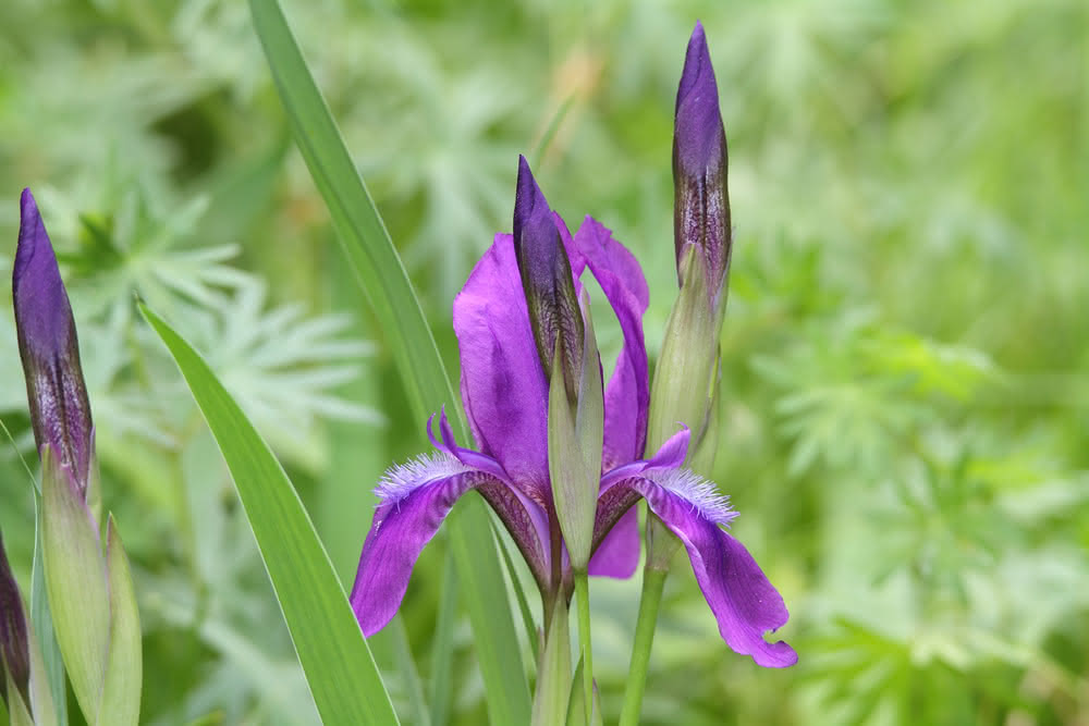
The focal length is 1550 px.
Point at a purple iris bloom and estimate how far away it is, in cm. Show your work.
Pixel: (525, 446)
Endpoints: (464, 290), (760, 664)
Size in pixels = √((760 - 464)² + (664 - 290)²) = 477 px
Real size ≈ 7.3 cm
Distance = focal length × real size / size in pixels = 1550 × 7.3 / 477 = 23.7 cm
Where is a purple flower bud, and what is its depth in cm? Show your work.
Pixel: (49, 348)
Endpoints: (23, 189), (84, 496)
Size in pixels = √((84 - 23)² + (496 - 189)²) = 313 px
Real size ≈ 4.6 cm
Distance = focal length × real size / size in pixels = 1550 × 4.6 / 313 = 22.8 cm
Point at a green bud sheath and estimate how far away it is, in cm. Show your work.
Pixel: (576, 446)
Endpoints: (574, 568), (585, 298)
Size in pixels = √((585 - 574)² + (568 - 298)²) = 270 px
Real size ≈ 3.9 cm
Distance = focal length × real size / size in pixels = 1550 × 3.9 / 270 = 22.4 cm
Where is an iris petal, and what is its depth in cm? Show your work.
Pixel: (720, 563)
Endpoints: (659, 469), (783, 665)
Size in pixels = √((783 - 659)² + (665 - 469)²) = 232 px
Real size ≈ 3.3 cm
Distance = focal length × real size / size in pixels = 1550 × 3.3 / 232 = 22.0 cm
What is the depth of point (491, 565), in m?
0.26
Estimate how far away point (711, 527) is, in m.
0.22
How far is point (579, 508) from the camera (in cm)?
22.5
